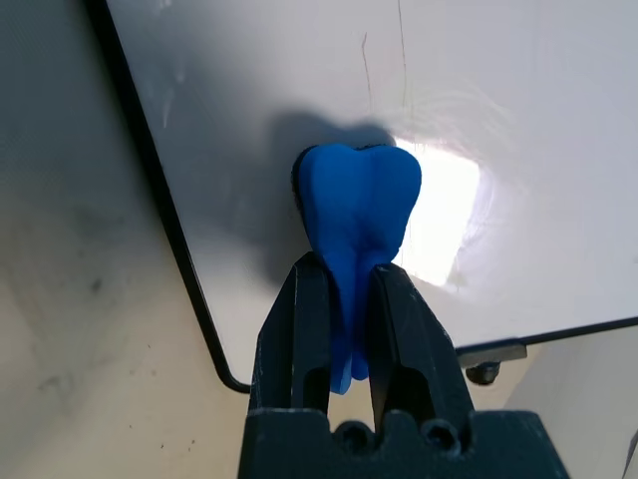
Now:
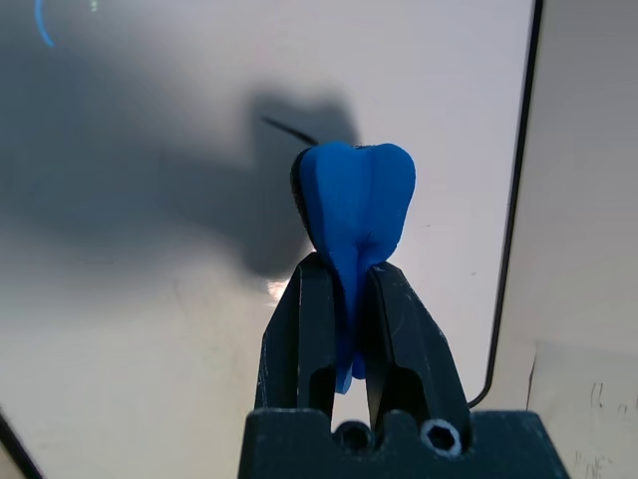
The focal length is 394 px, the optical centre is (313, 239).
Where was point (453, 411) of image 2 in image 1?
on the gripper
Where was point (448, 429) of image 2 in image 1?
on the gripper
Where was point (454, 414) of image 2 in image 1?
on the gripper
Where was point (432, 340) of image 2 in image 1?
on the gripper
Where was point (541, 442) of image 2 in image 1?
on the gripper
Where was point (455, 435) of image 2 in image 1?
on the gripper
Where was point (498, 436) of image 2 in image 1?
on the gripper
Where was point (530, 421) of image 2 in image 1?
on the gripper
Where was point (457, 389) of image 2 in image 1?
on the gripper
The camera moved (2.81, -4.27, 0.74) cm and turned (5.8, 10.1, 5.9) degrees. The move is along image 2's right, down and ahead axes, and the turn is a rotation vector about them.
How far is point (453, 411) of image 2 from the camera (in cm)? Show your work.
In image 1: it moves with the camera, so can't triangulate
Estimated depth ≈ 7.0 cm
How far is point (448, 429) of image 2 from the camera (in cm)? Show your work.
In image 1: it moves with the camera, so can't triangulate
Estimated depth ≈ 6.3 cm
